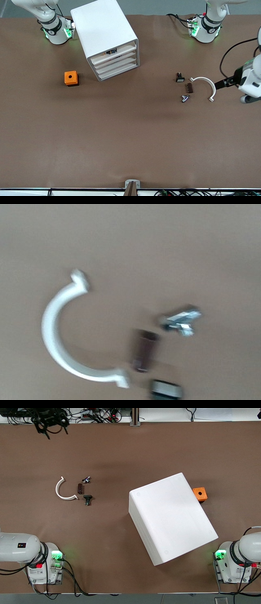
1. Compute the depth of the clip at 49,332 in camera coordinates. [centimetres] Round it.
The clip at 49,332 lies at roughly 50 centimeters from the camera.
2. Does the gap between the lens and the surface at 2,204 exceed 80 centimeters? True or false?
false
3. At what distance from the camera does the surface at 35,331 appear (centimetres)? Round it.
The camera sees the surface at 35,331 at a depth of 52 centimeters.
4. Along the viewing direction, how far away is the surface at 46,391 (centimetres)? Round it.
The distance between the lens and the surface at 46,391 is 56 centimeters.
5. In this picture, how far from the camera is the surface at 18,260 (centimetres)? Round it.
The surface at 18,260 appears at a camera distance of 48 centimeters.
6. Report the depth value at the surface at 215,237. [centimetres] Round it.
The camera is separated from the surface at 215,237 by 44 centimeters.
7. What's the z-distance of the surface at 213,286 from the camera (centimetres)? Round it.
The surface at 213,286 appears at a camera distance of 47 centimeters.
